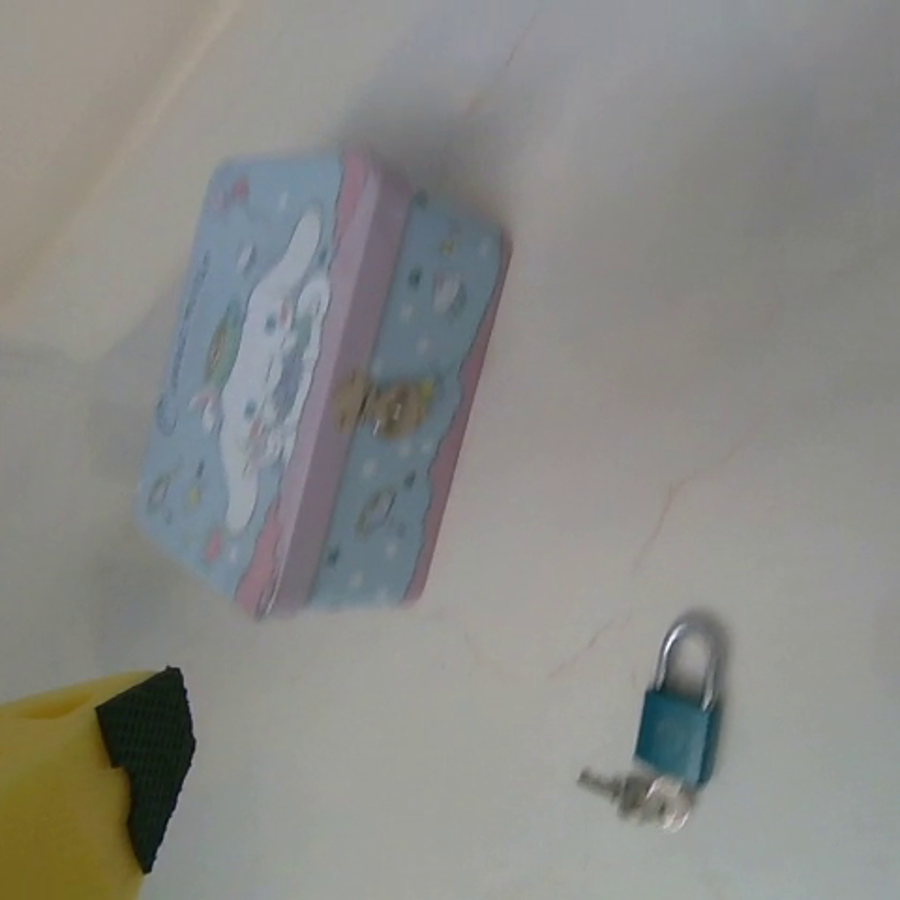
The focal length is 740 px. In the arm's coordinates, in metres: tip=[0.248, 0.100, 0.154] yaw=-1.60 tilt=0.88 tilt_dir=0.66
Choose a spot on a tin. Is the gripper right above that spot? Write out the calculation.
Tin: pixel (319, 385)
Spot straight below the gripper: (866, 640)
Offset right in the picture ~ -0.158 m
Offset up in the picture ~ 0.083 m
Picture right, in the arm's axes = (cos(yaw), sin(yaw)) = (cos(-1.60), sin(-1.60)) = (-0.029, -1.000)
Picture up, in the arm's axes = (-sin(yaw), cos(yaw)) = (1.000, -0.029)
Move = offset right * picture right + offset up * picture up = -0.158 * (-0.029, -1.000) + 0.083 * (1.000, -0.029) = (0.088, 0.156) m
Goal = tip + move = (0.248, 0.100) + (0.088, 0.156) = (0.336, 0.256) m
Length of the move = sqrt(0.088**2 + 0.156**2) = 0.179 m
Lined up (within 0.02 m)? 0.179 >= 0.02, so no
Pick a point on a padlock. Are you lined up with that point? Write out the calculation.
Padlock: pixel (677, 732)
Spot straight below the gripper: (866, 640)
Offset right in the picture ~ -0.055 m
Offset up in the picture ~ -0.030 m
Picture right, in the arm's axes = (cos(yaw), sin(yaw)) = (cos(-1.60), sin(-1.60)) = (-0.029, -1.000)
Picture up, in the arm's axes = (-sin(yaw), cos(yaw)) = (1.000, -0.029)
Move = offset right * picture right + offset up * picture up = -0.055 * (-0.029, -1.000) + (-0.030) * (1.000, -0.029) = (-0.028, 0.056) m
Goal = tip + move = (0.248, 0.100) + (-0.028, 0.056) = (0.220, 0.156) m
Length of the move = sqrt((-0.028)**2 + 0.056**2) = 0.063 m
Lined up (within 0.02 m)? 0.063 >= 0.02, so no
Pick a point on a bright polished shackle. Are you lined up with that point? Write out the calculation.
Bright polished shackle: pixel (689, 647)
Spot straight below the gripper: (866, 640)
Offset right in the picture ~ -0.055 m
Offset up in the picture ~ -0.005 m
Picture right, in the arm's axes = (cos(yaw), sin(yaw)) = (cos(-1.60), sin(-1.60)) = (-0.029, -1.000)
Picture up, in the arm's axes = (-sin(yaw), cos(yaw)) = (1.000, -0.029)
Move = offset right * picture right + offset up * picture up = -0.055 * (-0.029, -1.000) + (-0.005) * (1.000, -0.029) = (-0.003, 0.055) m
Goal = tip + move = (0.248, 0.100) + (-0.003, 0.055) = (0.245, 0.155) m
Length of the move = sqrt((-0.003)**2 + 0.055**2) = 0.055 m
Lined up (within 0.02 m)? 0.055 >= 0.02, so no
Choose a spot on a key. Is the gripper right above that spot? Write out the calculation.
Key: pixel (634, 795)
Spot straight below the gripper: (866, 640)
Offset right in the picture ~ -0.075 m
Offset up in the picture ~ -0.054 m
Picture right, in the arm's axes = (cos(yaw), sin(yaw)) = (cos(-1.60), sin(-1.60)) = (-0.029, -1.000)
Picture up, in the arm's axes = (-sin(yaw), cos(yaw)) = (1.000, -0.029)
Move = offset right * picture right + offset up * picture up = -0.075 * (-0.029, -1.000) + (-0.054) * (1.000, -0.029) = (-0.052, 0.077) m
Goal = tip + move = (0.248, 0.100) + (-0.052, 0.077) = (0.196, 0.177) m
Length of the move = sqrt((-0.052)**2 + 0.077**2) = 0.093 m
Lined up (within 0.02 m)? 0.093 >= 0.02, so no
